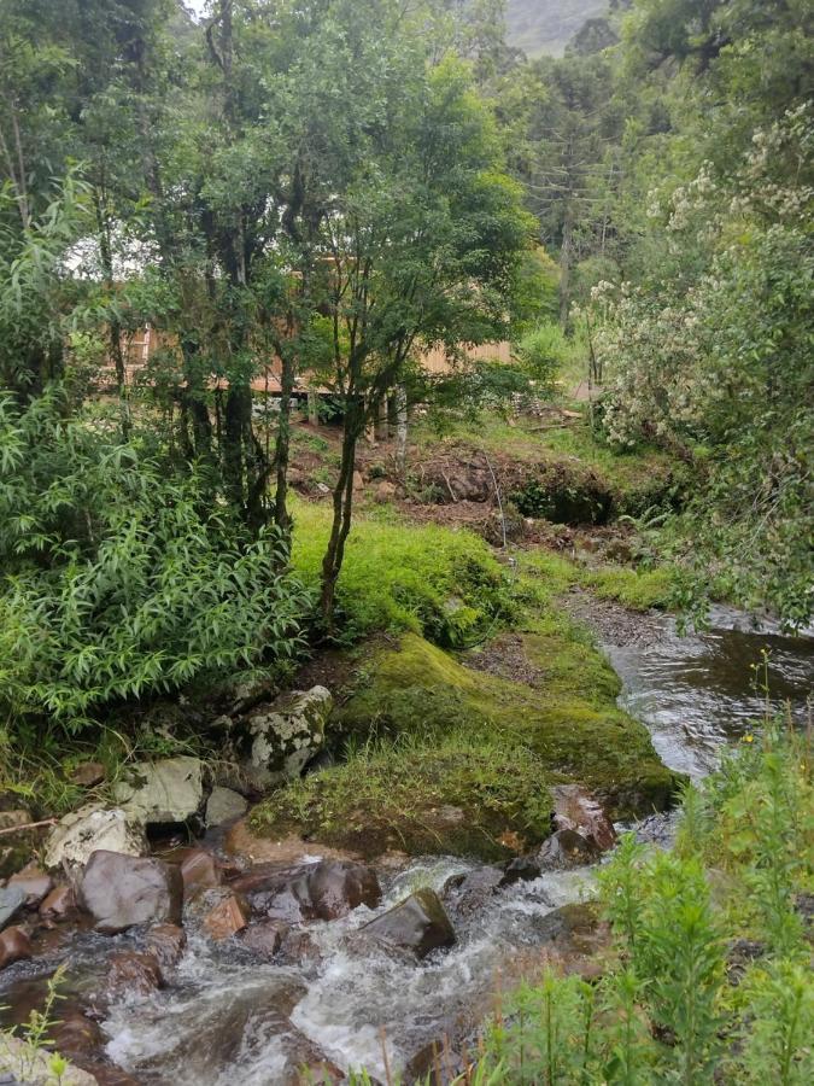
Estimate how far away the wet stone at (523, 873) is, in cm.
580.9
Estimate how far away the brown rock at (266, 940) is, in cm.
498.8
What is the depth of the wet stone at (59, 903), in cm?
514.1
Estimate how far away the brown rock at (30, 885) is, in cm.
524.2
